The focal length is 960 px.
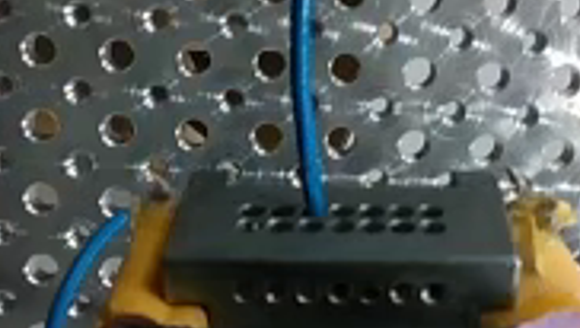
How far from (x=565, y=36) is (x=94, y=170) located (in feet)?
0.434

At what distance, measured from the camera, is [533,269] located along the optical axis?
0.120 metres

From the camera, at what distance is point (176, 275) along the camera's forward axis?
0.119m

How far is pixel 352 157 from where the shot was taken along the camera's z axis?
0.262 meters

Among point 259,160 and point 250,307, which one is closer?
point 250,307

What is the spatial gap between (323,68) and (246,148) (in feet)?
0.098

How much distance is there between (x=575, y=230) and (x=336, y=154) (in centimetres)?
7.5

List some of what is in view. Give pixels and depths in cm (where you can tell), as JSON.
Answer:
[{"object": "dark grey connector", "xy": [336, 230], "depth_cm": 12.2}, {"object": "blue cable", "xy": [310, 23]}]

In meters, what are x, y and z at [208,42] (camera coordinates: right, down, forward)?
(-0.021, -0.032, 0.255)

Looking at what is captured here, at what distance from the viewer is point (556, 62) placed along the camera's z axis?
257 mm

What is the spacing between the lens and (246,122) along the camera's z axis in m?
0.259

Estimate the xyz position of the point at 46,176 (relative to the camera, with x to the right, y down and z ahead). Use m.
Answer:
(-0.065, 0.004, 0.263)

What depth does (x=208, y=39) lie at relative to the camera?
0.836 feet

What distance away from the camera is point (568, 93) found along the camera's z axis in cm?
26.1

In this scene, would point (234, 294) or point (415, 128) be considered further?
point (415, 128)

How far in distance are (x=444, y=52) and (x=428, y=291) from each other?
0.147 metres

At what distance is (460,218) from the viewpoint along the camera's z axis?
12.4 cm
